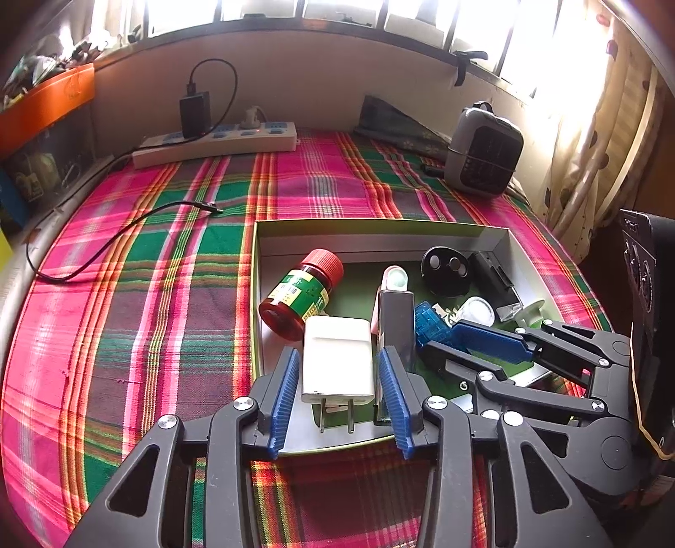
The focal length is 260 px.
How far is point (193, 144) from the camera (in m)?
0.284
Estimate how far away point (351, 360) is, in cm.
11.5
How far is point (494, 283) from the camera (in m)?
0.192
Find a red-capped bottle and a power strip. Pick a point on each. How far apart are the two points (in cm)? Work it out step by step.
Red-capped bottle: pixel (298, 297), depth ~ 14.0 cm
Power strip: pixel (273, 135), depth ~ 31.2 cm
Gap in the image plane ~ 22.7 cm
Depth gap = 31.2 - 14.0 = 17.2 cm
Total distance = sqrt(gap in the image plane**2 + depth gap**2) = sqrt(22.7**2 + 17.2**2) = 28.5 cm
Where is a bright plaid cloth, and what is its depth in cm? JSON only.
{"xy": [148, 334], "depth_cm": 14.2}
